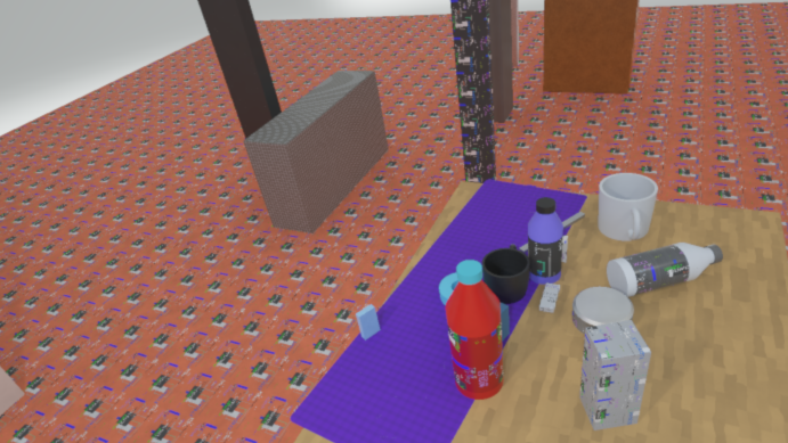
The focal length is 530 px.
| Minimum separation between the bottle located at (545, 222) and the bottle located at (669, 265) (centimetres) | 7.0cm |
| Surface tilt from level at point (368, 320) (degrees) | 90° |
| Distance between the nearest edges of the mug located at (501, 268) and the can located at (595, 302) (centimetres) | 7.6cm |
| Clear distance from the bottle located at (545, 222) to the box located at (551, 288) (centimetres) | 0.6cm |
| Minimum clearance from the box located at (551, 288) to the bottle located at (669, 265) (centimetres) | 7.6cm |
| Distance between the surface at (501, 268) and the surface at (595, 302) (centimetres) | 16.9cm |
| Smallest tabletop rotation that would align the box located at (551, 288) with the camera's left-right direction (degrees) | 67° |
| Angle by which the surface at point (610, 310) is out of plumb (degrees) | 90° |
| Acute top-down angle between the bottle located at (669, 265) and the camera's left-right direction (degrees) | 11° |
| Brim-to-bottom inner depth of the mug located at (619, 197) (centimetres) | 8.2cm |
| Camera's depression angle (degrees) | 34° |
